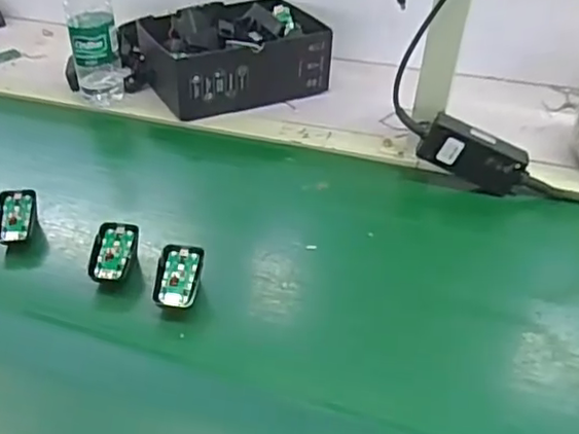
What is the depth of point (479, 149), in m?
0.702
